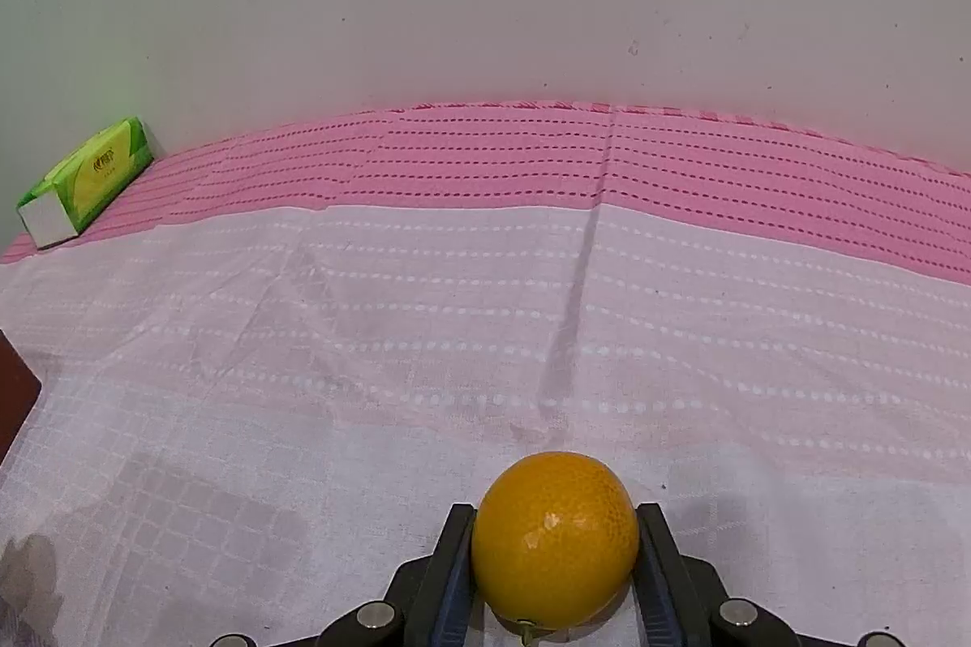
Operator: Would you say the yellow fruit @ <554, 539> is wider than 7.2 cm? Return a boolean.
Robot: False
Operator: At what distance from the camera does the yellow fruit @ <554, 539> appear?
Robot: About 9.2 cm.
